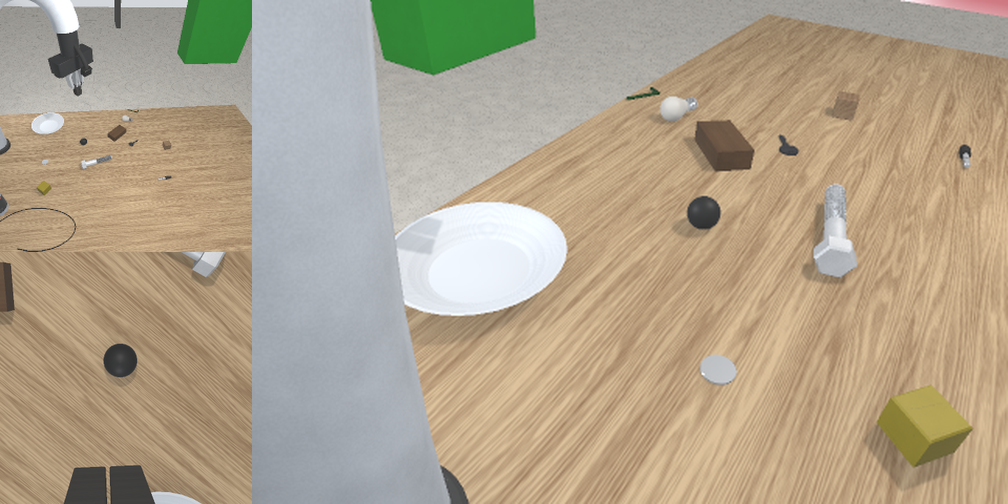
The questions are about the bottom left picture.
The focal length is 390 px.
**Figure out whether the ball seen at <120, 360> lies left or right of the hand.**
Right.

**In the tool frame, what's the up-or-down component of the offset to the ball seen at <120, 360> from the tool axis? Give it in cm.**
0.3cm up.

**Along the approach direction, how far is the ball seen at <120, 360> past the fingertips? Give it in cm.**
23.9cm.

